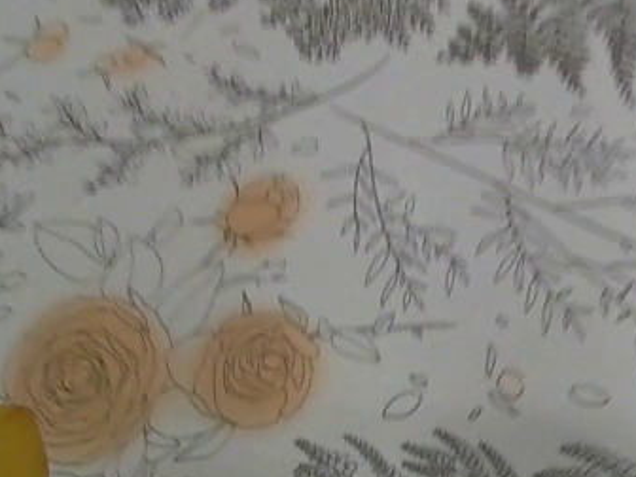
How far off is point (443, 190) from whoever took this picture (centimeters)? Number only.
18.1

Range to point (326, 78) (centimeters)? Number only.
20.2

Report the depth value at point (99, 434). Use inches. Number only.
6.9

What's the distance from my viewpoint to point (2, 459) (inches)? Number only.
3.7

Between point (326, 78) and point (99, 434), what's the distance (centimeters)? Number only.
10.5

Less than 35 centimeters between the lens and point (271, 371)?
Yes

